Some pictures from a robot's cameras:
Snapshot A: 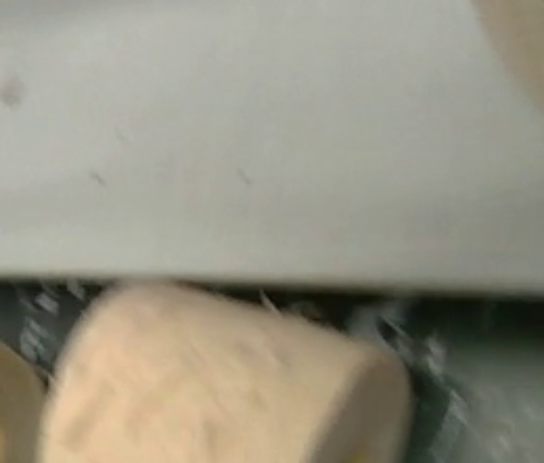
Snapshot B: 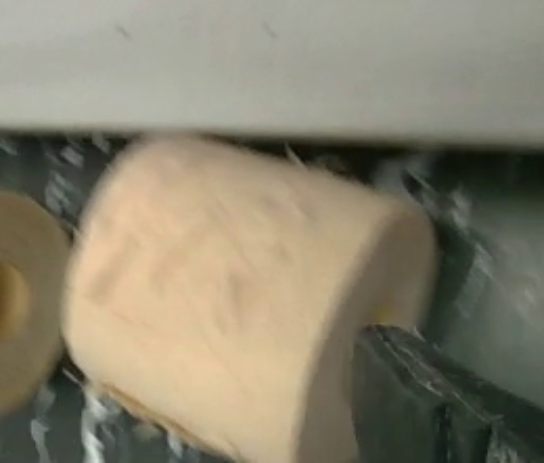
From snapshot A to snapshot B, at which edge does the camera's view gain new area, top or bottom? Bottom
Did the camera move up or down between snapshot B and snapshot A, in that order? Up
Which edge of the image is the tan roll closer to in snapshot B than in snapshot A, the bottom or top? Top
